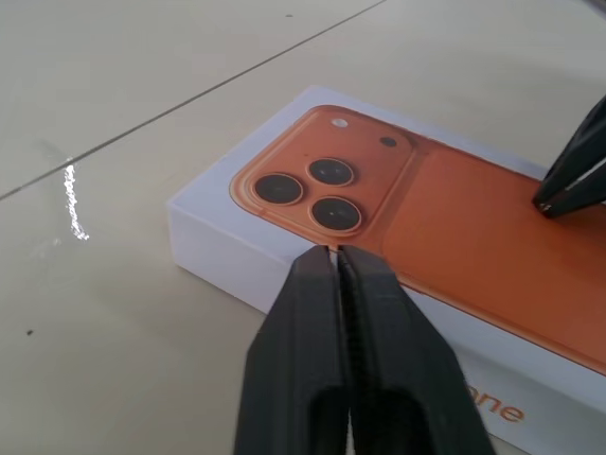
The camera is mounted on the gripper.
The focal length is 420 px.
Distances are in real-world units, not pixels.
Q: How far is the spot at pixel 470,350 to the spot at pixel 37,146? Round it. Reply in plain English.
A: From the spot at pixel 470,350 to the spot at pixel 37,146 it is 18 centimeters.
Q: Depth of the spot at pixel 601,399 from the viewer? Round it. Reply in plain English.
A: The camera's distance to the spot at pixel 601,399 comes out to 9 centimeters.
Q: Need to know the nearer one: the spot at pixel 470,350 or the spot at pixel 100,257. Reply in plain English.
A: The nearer to the camera, of the spot at pixel 470,350 and the spot at pixel 100,257, is the spot at pixel 470,350.
